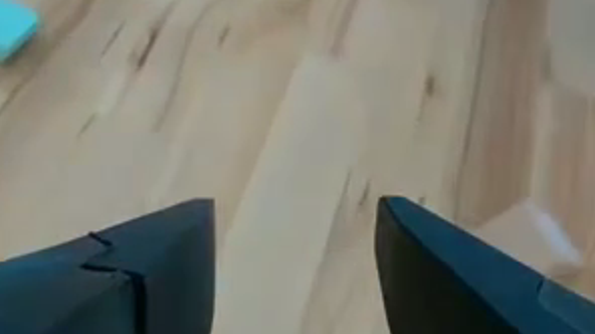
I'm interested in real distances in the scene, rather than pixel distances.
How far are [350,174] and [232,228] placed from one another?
6.5 centimetres

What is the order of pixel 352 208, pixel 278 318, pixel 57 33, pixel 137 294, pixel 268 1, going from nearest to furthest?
pixel 137 294 < pixel 278 318 < pixel 352 208 < pixel 57 33 < pixel 268 1

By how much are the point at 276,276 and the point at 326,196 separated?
4.8 cm

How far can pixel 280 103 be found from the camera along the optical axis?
340mm

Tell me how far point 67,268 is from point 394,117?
292mm

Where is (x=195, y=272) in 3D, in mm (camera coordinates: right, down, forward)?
(-14, 14, 87)

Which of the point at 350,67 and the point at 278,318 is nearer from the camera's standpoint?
the point at 278,318

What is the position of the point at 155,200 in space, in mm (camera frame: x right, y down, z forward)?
(-66, 15, 298)

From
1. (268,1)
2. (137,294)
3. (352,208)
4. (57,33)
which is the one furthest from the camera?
(268,1)

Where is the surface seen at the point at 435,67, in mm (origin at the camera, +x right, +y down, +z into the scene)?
(76, -56, 369)

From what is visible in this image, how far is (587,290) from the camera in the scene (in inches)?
12.11

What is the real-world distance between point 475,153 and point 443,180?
0.084 feet

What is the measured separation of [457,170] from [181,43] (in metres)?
0.159

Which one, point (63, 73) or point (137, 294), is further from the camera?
point (63, 73)

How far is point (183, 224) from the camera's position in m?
0.092

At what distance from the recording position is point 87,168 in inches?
11.87

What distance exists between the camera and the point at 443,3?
0.400 m

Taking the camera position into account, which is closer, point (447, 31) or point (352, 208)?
point (352, 208)

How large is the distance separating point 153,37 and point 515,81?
0.665ft

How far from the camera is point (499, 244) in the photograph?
0.970ft

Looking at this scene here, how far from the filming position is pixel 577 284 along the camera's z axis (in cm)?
30.9

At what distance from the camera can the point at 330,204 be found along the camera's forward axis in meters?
0.312

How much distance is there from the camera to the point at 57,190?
0.962ft
